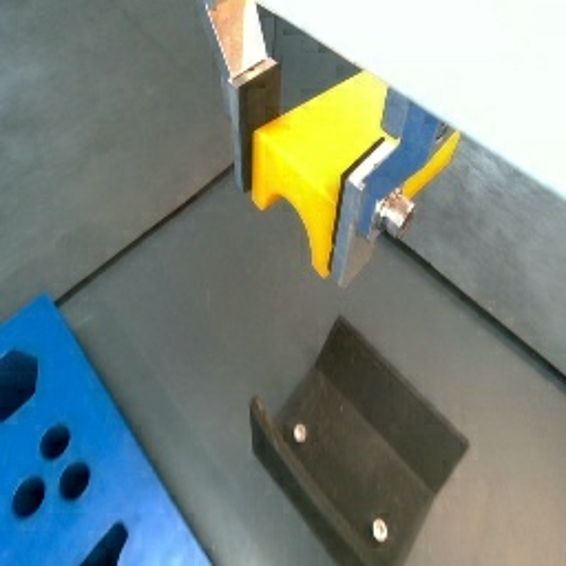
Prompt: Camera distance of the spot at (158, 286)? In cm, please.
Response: 34.9

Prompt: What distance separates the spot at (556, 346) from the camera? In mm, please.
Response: 307

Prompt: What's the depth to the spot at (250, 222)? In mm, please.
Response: 392

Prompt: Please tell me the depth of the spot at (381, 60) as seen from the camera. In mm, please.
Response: 77

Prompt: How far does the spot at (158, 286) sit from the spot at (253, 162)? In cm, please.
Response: 23.1

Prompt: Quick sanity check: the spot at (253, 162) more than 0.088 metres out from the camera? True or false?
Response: True.

